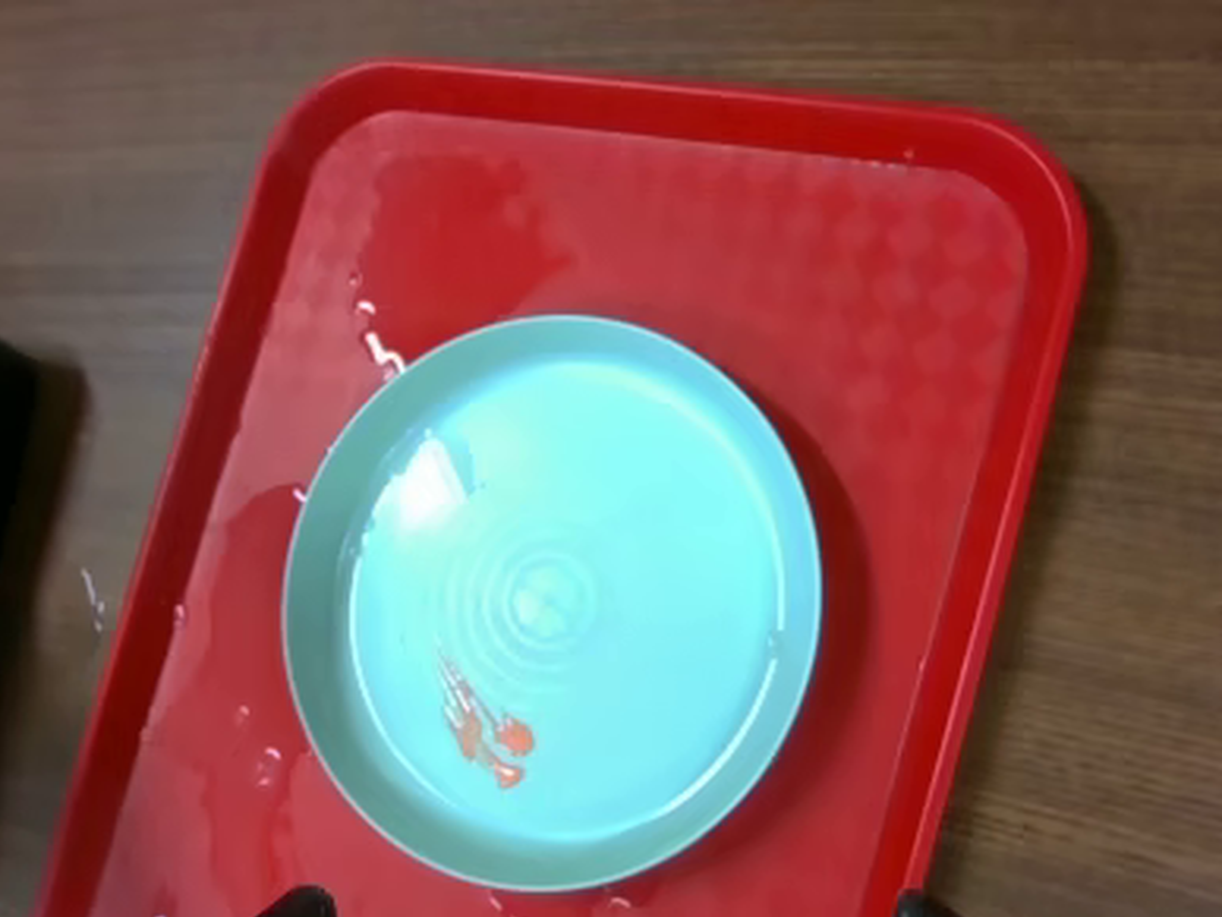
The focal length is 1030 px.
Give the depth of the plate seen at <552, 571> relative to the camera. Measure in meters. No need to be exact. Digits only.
0.34

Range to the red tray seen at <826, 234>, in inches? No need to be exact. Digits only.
13

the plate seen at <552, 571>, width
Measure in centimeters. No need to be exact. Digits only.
19

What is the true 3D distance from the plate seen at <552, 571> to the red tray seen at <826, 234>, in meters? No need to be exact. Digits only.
0.14

